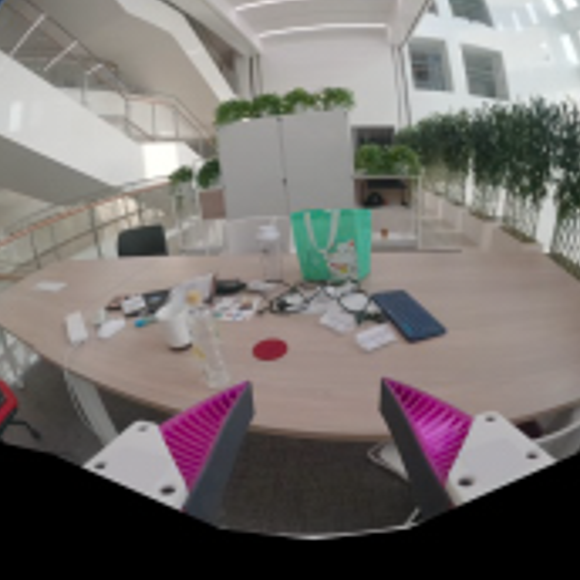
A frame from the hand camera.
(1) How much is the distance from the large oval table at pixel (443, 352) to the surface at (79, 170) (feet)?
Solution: Somewhere around 15.5 feet.
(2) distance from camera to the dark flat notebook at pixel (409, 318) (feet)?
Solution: Maybe 2.5 feet.
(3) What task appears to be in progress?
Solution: A gripper appears to be positioned to handle items on a cluttered table.
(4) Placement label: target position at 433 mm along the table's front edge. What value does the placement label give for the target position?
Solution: The label gives a target position of 433 mm.
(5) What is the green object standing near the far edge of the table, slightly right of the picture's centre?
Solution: A tote bag
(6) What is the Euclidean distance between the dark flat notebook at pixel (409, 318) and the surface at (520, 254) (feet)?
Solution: Close to 2.9 feet.
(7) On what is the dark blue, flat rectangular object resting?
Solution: On the wooden table
